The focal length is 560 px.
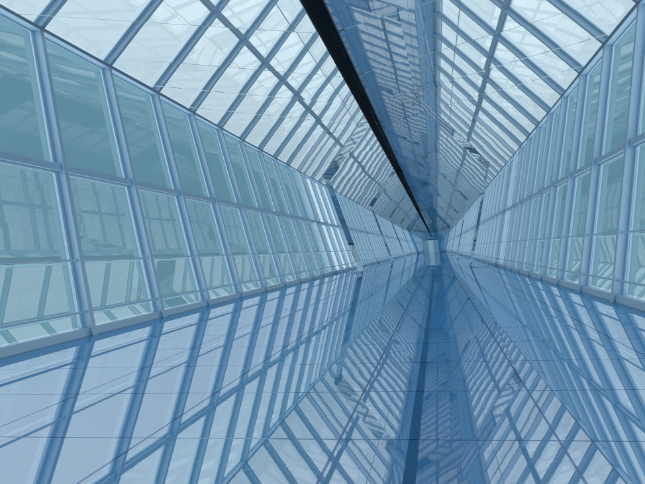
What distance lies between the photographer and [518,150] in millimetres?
22931

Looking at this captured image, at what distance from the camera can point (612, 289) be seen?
8.60 metres

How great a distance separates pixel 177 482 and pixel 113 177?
767 centimetres

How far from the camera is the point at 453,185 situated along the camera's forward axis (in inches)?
1209

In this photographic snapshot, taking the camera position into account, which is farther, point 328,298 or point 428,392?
point 328,298

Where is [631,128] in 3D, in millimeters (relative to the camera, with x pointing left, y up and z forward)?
(-4730, 1676, 8524)

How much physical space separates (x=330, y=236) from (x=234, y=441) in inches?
907

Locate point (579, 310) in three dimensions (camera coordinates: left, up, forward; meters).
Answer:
(-3.28, -0.82, 7.82)

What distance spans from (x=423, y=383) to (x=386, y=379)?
0.93 ft

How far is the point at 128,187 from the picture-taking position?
10.1 m

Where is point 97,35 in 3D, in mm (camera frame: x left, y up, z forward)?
(3546, 3112, 8236)

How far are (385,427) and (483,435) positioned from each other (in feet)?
1.61

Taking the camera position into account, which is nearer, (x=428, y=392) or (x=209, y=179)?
(x=428, y=392)

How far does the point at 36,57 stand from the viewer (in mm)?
8225

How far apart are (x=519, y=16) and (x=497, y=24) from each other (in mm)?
330

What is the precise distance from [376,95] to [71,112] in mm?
38507

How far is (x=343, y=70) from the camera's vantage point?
29.0 feet

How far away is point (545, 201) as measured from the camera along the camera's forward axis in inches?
999

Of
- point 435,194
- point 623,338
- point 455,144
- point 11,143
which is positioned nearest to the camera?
point 623,338

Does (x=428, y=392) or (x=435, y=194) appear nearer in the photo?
(x=428, y=392)

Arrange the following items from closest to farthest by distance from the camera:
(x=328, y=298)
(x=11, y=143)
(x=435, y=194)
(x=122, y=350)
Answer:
1. (x=122, y=350)
2. (x=328, y=298)
3. (x=435, y=194)
4. (x=11, y=143)

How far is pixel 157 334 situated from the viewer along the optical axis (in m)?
7.65

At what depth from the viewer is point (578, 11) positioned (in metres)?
8.17
